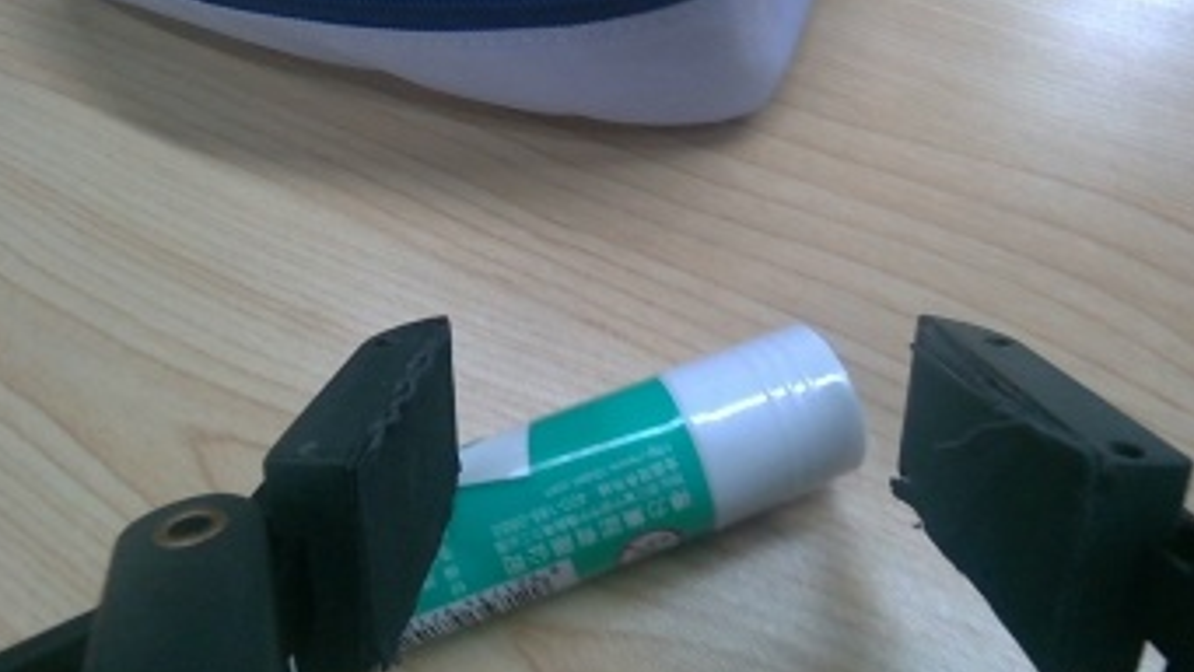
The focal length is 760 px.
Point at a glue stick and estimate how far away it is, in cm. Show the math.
Position in the image: (635, 474)
Endpoints: (586, 403), (645, 556)
Span in pixels = √((645 − 586)² + (556 − 403)²) = 164 px
Real span ≈ 2.5 cm
Depth = focal length × real span ÷ span in pixels = 760 × 2.5 ÷ 164 = 11.6 cm
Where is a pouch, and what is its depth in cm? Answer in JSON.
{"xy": [604, 12], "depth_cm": 14.0}
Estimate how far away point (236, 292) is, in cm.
16.0
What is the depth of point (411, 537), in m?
0.076
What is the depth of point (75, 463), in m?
0.140
